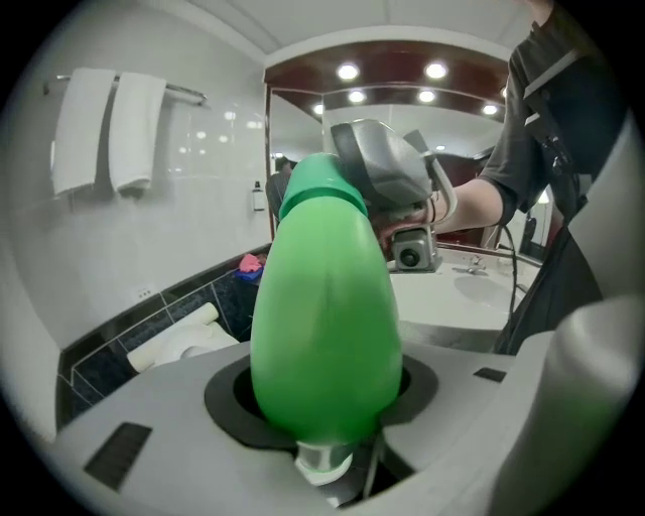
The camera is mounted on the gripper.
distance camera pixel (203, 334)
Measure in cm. 39 centimetres
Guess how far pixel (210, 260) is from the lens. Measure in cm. 61 centimetres
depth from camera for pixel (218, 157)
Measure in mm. 545 millimetres
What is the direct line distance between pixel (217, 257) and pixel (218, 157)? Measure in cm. 47 centimetres
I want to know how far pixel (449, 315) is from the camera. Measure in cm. 43 centimetres
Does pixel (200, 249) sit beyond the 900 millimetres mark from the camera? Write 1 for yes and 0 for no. 0
